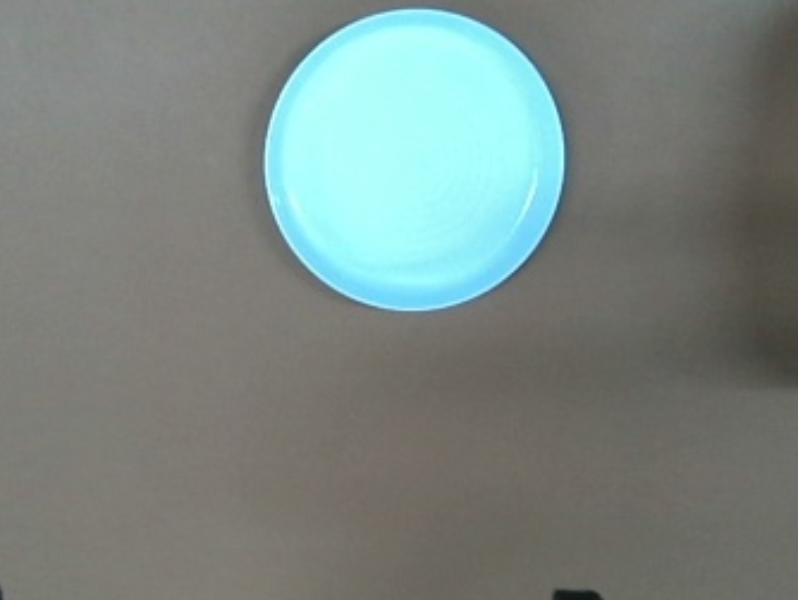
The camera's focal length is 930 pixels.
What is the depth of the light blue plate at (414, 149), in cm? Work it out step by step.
Actual span ≈ 18.4 cm
Opposite edges: (414, 10), (414, 309)
Span in the image = 309 − 10 = 299 px
Distance = focal length × actual span ÷ span in the image = 930 × 18.4 ÷ 299 = 57.2 cm
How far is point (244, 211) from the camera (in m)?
0.595
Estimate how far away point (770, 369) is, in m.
0.614
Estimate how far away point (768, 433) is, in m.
0.623
